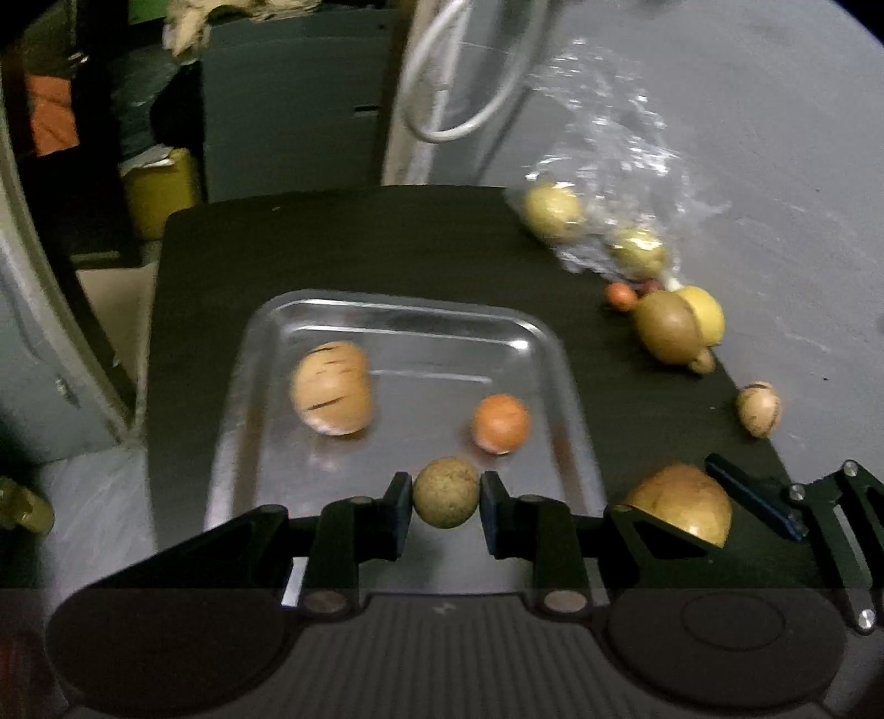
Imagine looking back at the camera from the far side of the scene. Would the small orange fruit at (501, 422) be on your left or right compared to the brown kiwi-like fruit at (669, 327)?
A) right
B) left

A

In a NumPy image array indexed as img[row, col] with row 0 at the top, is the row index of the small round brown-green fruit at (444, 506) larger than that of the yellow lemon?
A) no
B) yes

B

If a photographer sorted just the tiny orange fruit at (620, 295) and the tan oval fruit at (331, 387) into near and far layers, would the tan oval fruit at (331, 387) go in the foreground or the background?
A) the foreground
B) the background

A

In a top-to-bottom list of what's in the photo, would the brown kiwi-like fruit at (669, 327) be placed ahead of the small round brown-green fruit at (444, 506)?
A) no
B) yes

B

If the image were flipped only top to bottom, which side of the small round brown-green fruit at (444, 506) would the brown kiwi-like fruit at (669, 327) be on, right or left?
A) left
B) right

B

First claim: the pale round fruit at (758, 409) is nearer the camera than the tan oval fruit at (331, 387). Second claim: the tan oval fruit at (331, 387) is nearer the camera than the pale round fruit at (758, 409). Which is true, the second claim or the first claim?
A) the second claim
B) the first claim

A

